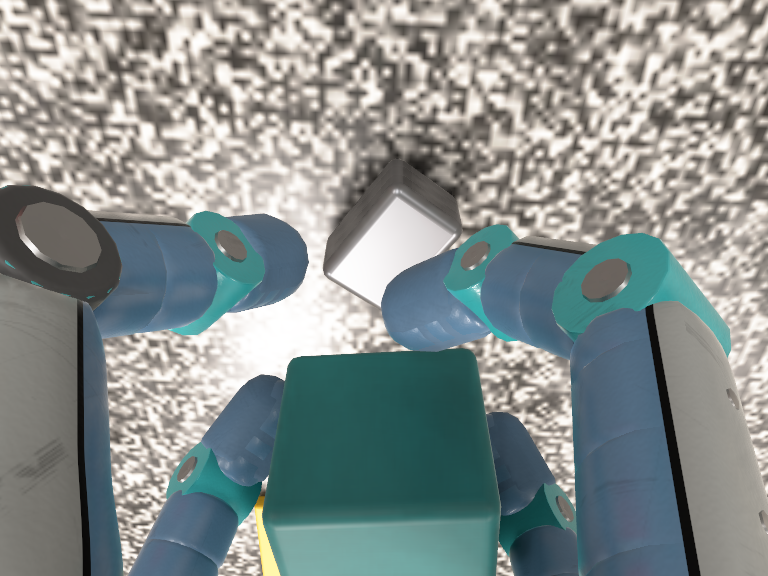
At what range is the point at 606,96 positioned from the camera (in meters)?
0.205

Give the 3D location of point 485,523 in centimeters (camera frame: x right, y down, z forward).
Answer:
(1.6, 3.8, 10.2)

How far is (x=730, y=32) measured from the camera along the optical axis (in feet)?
0.635

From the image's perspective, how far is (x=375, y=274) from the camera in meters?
0.213

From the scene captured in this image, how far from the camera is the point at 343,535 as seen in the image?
4.09 inches

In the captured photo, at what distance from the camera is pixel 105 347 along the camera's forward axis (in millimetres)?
265

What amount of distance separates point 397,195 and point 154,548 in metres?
0.122

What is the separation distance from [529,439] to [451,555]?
0.123ft

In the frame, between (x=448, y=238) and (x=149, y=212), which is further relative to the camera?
(x=149, y=212)

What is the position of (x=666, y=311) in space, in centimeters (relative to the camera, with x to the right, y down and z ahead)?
(2.9, 0.2, 6.4)

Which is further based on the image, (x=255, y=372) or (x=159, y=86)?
(x=255, y=372)

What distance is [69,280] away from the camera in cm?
6.3

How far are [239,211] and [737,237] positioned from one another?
185mm

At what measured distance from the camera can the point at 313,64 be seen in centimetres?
20.0

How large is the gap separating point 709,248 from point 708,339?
0.645ft

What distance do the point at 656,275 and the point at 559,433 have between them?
24.3cm

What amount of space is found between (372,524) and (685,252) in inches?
7.32

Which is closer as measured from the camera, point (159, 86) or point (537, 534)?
point (537, 534)

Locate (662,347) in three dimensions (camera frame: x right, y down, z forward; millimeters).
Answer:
(27, 6, 60)

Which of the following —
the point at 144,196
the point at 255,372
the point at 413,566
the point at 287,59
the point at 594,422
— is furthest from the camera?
the point at 255,372

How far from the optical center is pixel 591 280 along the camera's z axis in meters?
0.073

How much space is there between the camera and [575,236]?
234 millimetres

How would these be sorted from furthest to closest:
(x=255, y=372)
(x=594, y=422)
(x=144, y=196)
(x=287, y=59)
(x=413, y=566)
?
1. (x=255, y=372)
2. (x=144, y=196)
3. (x=287, y=59)
4. (x=413, y=566)
5. (x=594, y=422)
